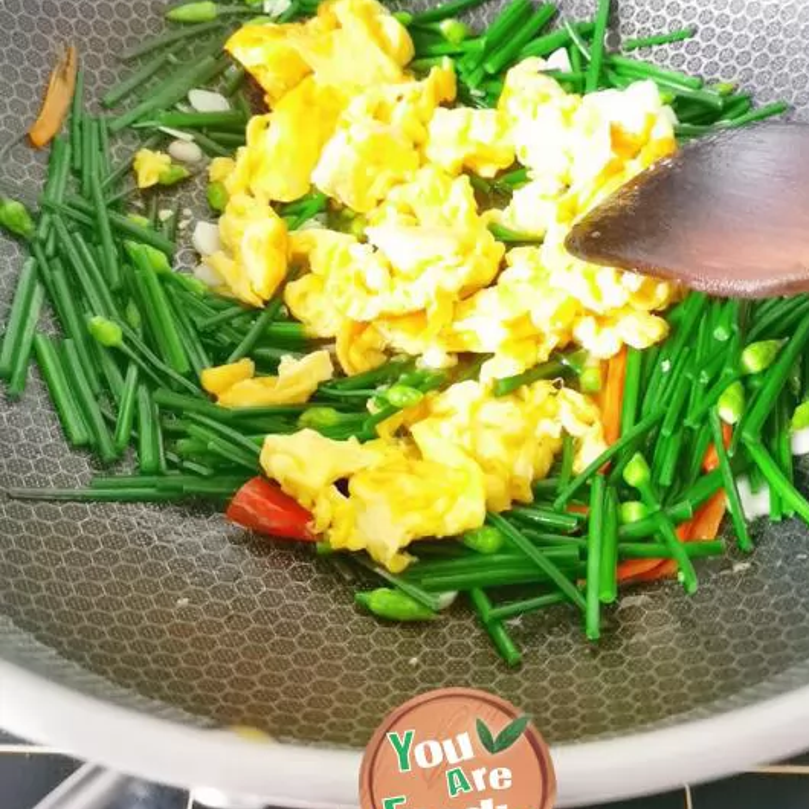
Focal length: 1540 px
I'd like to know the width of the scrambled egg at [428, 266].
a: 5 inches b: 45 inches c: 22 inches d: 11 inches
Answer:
a
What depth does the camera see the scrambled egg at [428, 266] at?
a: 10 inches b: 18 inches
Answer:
b
